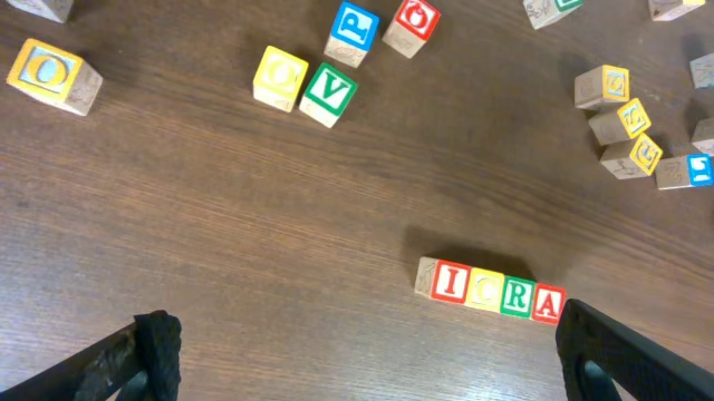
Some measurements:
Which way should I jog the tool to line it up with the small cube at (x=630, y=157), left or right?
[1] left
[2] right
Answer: 2
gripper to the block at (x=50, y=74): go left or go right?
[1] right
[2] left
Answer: 2
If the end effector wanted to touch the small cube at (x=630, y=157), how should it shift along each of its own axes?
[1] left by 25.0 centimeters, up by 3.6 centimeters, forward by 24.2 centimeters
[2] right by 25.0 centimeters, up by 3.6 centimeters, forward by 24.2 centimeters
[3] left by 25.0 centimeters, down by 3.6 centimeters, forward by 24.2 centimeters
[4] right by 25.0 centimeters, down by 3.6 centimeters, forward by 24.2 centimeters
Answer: 4
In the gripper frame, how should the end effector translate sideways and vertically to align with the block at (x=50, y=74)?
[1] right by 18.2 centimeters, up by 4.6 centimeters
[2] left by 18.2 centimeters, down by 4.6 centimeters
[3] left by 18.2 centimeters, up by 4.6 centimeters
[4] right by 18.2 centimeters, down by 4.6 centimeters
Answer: 3
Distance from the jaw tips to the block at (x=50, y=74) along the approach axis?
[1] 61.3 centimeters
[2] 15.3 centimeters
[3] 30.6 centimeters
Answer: 2
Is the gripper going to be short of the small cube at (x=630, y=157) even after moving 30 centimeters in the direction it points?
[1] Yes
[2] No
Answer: 2
